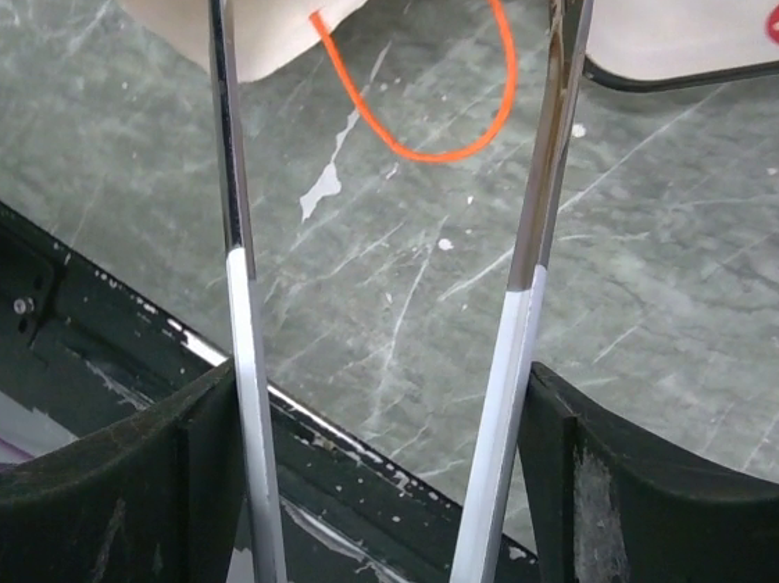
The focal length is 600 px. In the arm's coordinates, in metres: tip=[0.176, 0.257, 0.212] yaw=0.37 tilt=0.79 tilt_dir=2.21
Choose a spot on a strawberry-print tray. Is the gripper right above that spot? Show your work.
Strawberry-print tray: at (726, 21)
Spot straight below the gripper: (496, 287)
Offset right in the picture ≈ 0.113 m
Offset up in the picture ≈ 0.135 m
Picture right, in the arm's axes = (cos(yaw), sin(yaw)) = (cos(0.37), sin(0.37)) = (0.932, 0.362)
Picture up, in the arm's axes = (-sin(yaw), cos(yaw)) = (-0.362, 0.932)
Move = offset right × picture right + offset up × picture up = 0.113 × (0.932, 0.362) + 0.135 × (-0.362, 0.932) = (0.056, 0.167) m
New position = tip + move = (0.176, 0.257) + (0.056, 0.167) = (0.232, 0.424) m
Length of the move = √(0.056² + 0.167²) = 0.176 m
Lined up (within 0.02 m)? 0.176 ≥ 0.02, so no
